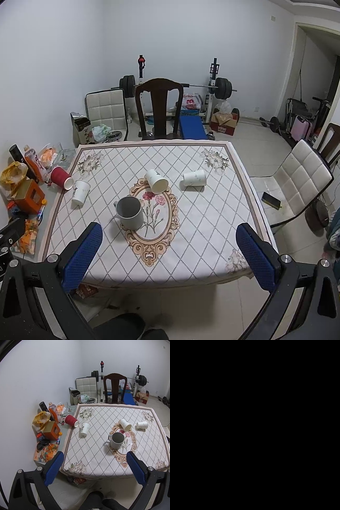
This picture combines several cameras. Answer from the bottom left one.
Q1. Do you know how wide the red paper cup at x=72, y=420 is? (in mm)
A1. 77 mm.

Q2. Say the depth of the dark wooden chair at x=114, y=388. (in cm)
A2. 125.2 cm.

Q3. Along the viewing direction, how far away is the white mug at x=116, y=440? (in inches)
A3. 19.1 in.

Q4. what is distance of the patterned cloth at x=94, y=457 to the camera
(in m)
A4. 0.513 m.

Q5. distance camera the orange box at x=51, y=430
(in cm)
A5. 54.3 cm.

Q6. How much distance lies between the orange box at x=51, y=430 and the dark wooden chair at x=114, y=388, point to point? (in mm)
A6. 1212 mm.

